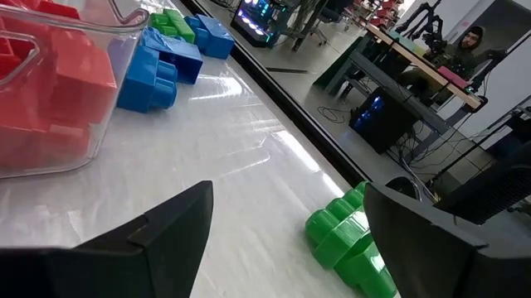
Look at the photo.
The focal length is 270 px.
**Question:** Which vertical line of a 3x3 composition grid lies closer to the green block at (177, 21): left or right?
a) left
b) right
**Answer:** a

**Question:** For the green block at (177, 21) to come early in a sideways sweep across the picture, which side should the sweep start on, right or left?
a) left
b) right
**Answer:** a

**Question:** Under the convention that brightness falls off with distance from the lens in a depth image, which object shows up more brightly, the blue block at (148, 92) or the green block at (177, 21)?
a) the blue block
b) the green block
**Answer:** a

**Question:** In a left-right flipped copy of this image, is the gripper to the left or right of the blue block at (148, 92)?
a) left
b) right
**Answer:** a

